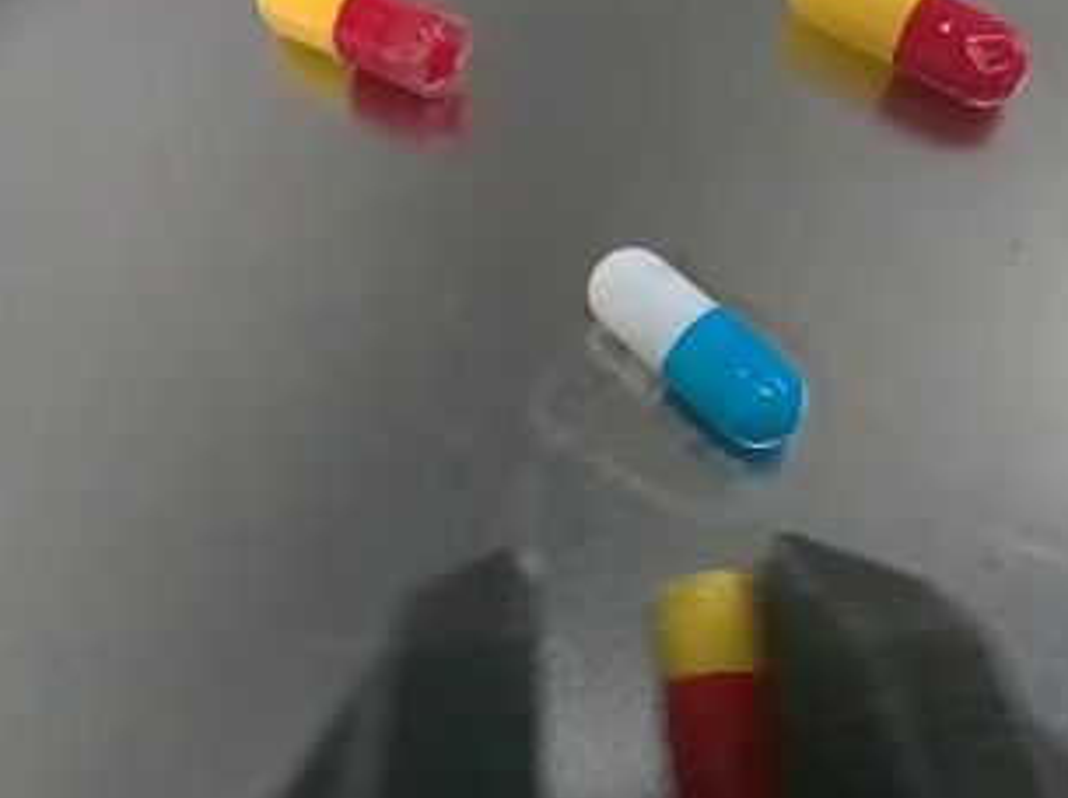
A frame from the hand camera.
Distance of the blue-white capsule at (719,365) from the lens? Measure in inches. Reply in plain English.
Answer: I'd estimate 4.3 inches.
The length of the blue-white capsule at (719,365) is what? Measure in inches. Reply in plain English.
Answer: It comes to about 0.8 inches.
